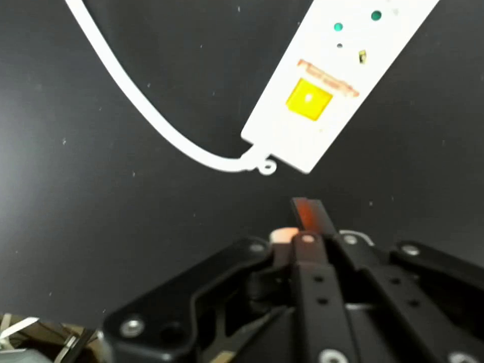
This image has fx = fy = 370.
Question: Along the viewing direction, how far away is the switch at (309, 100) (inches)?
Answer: 8.7in

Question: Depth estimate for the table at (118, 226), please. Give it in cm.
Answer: 35.3cm

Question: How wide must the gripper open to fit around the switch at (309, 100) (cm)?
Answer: 2.0cm

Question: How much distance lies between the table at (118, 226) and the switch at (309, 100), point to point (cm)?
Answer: 22.5cm

